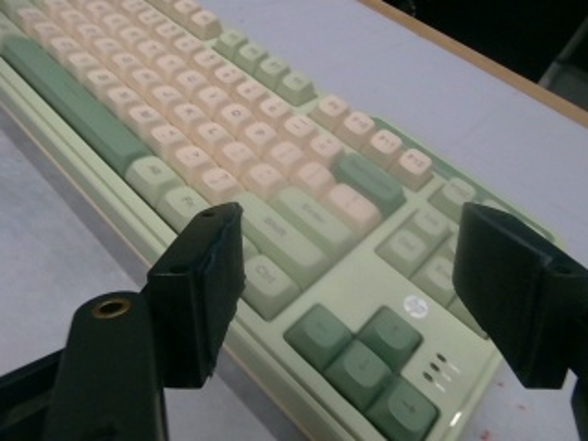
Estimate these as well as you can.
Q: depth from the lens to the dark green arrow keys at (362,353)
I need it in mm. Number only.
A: 137
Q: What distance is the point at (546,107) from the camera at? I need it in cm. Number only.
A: 36.8
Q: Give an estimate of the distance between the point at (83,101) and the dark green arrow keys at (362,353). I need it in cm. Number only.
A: 17.6
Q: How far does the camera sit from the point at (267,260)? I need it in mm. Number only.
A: 156
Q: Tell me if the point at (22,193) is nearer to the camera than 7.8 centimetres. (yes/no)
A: No.
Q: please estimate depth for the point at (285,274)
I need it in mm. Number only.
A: 155
